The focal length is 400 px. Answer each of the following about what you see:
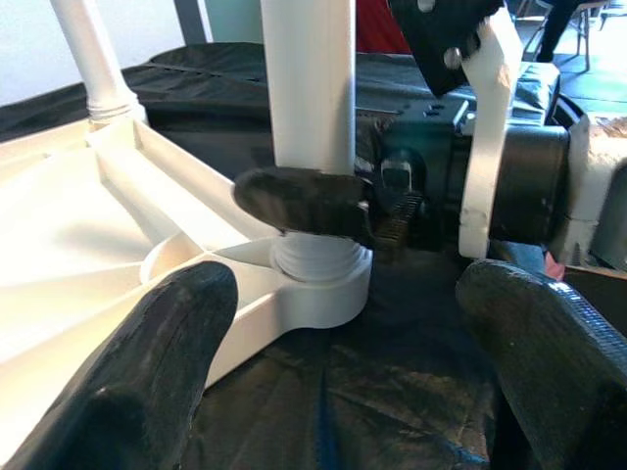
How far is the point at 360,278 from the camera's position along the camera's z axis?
0.672 ft

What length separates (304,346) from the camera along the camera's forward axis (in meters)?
0.21

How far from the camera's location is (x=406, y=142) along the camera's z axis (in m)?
0.15

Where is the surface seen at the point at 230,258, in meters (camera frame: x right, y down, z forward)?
(-0.047, 0.011, 0.213)

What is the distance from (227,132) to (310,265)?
25.6cm

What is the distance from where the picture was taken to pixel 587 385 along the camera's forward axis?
0.06 m

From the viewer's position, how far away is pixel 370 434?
17.4 cm

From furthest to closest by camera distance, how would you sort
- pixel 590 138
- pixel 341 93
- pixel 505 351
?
pixel 341 93
pixel 590 138
pixel 505 351

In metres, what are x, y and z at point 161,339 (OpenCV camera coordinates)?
(-0.026, 0.017, 0.066)

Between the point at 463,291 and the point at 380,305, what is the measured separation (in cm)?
12.9

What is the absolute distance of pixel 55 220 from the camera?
0.953 ft

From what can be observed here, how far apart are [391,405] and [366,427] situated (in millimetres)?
16

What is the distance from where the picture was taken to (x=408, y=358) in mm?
201

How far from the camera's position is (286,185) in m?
0.16

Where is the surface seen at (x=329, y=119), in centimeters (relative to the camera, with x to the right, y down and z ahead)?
(0.4, -4.8, 15.8)

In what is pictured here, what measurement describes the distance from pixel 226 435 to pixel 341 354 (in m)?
0.07

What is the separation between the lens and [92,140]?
1.176 feet

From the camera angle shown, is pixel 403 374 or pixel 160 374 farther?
pixel 403 374

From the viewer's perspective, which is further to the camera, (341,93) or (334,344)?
(334,344)

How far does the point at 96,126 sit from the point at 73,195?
0.11m

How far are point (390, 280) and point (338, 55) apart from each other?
0.449 feet

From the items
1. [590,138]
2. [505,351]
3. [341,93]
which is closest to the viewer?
[505,351]
